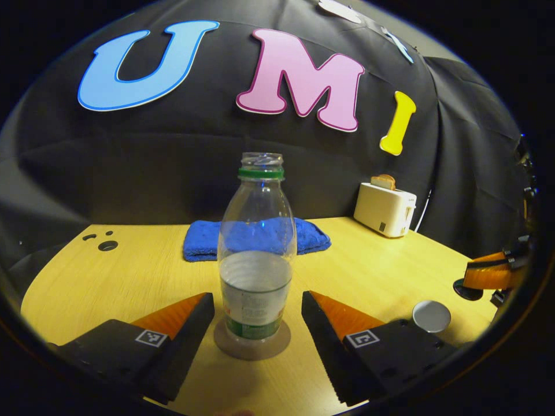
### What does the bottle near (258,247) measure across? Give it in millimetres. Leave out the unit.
53

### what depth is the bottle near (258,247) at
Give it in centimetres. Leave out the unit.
11.1

